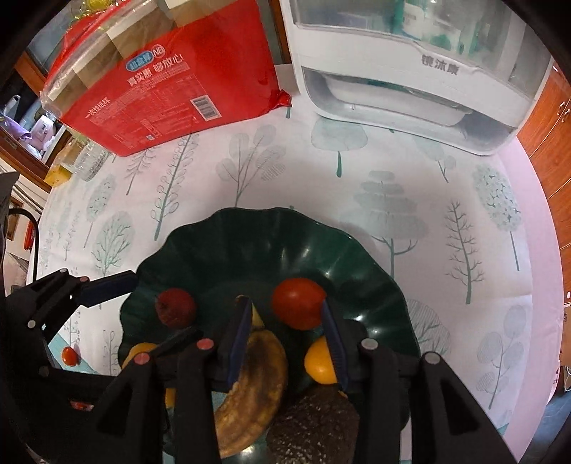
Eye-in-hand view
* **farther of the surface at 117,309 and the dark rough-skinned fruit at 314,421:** the surface at 117,309
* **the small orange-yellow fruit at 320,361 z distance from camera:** 5 inches
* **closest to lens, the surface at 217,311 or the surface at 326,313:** the surface at 326,313
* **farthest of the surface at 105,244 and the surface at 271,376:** the surface at 105,244
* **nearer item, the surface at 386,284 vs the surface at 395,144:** the surface at 386,284
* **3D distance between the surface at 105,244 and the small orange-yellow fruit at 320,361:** 11 inches
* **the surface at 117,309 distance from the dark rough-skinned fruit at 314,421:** 9 inches
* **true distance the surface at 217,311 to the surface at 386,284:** 5 inches
